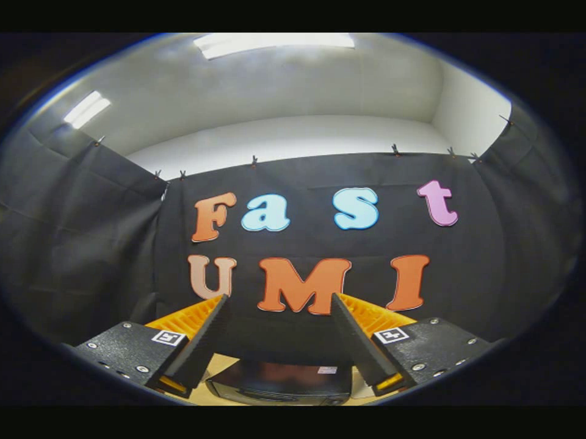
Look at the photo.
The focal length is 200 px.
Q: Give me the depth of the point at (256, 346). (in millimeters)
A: The distance between the lens and the point at (256, 346) is 723 mm.
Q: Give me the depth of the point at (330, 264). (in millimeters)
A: The distance between the lens and the point at (330, 264) is 817 mm.
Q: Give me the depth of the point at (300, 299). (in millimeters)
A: The distance between the lens and the point at (300, 299) is 783 mm.
